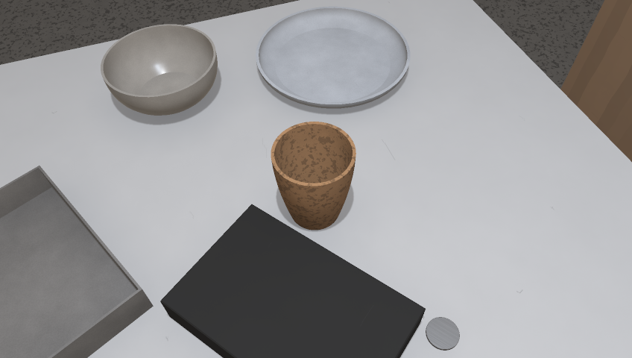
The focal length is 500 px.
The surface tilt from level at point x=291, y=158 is 83 degrees.
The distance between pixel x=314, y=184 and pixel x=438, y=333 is 13 cm.
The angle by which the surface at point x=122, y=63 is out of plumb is 20 degrees.
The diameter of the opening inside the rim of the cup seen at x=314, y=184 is 5 cm.
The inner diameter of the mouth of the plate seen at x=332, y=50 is 15 cm.
